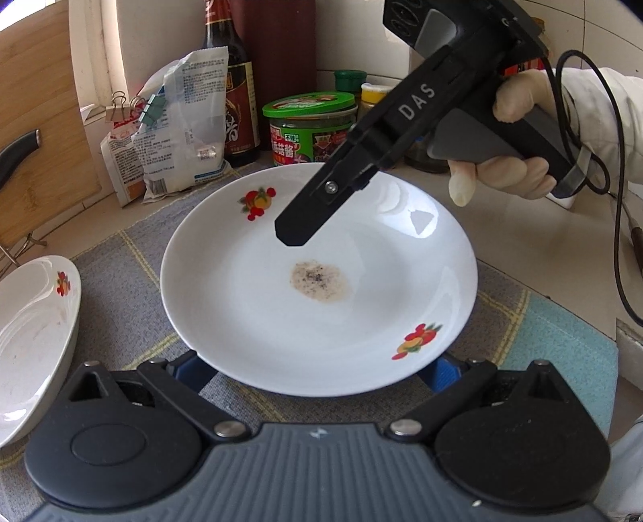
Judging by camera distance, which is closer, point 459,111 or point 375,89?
point 459,111

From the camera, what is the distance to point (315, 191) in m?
0.127

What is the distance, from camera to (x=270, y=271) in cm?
18.6

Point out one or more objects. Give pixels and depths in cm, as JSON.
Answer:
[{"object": "stained plate", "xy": [281, 321], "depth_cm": 15.9}]

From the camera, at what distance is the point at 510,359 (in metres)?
0.153

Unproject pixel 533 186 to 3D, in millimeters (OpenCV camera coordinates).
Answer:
(139, -51, 155)

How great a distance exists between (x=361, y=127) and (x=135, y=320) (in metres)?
0.186

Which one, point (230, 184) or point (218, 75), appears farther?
point (218, 75)

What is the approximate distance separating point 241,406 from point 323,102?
0.283m

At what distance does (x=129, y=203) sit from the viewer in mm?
306

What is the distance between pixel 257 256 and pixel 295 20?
0.321 m

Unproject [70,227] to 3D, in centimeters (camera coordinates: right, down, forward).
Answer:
(-31.1, -4.7, 27.6)

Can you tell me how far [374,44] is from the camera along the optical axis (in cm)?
30.1

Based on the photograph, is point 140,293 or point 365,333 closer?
point 365,333

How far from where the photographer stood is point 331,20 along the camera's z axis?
312mm

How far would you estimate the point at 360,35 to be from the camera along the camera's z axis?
30.4 centimetres

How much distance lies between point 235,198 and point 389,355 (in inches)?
5.83

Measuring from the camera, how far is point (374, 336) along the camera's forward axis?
5.94 inches
